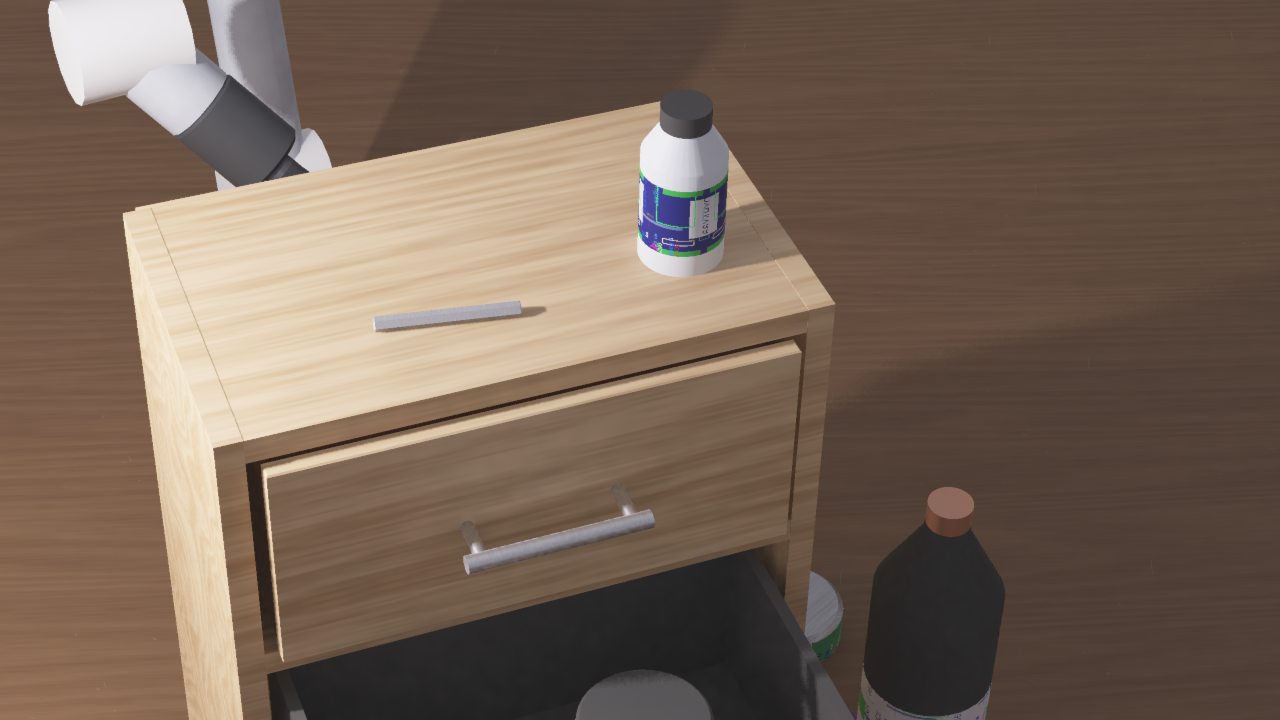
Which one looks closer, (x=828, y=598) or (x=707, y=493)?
(x=707, y=493)

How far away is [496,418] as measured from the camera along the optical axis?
146.1 centimetres

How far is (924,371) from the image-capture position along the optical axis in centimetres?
226.9

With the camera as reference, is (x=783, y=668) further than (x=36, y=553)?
No

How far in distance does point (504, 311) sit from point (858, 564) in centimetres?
67.3

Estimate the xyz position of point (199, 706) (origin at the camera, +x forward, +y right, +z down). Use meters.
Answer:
(1.769, -0.297, 0.233)

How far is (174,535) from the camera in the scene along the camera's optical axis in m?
1.683

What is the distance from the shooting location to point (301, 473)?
4.687 feet

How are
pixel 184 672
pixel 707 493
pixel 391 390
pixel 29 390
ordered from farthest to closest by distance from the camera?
pixel 29 390, pixel 184 672, pixel 707 493, pixel 391 390

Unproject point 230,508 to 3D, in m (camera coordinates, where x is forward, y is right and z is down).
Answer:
(1.441, -0.225, 0.081)

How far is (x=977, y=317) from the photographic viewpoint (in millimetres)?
2327

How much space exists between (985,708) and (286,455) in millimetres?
512

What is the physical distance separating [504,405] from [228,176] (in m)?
0.306

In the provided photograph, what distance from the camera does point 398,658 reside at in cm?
163.2

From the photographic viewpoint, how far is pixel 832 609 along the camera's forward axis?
200.2 cm

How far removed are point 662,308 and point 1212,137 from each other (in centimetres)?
118.3

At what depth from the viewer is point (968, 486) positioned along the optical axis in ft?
7.088
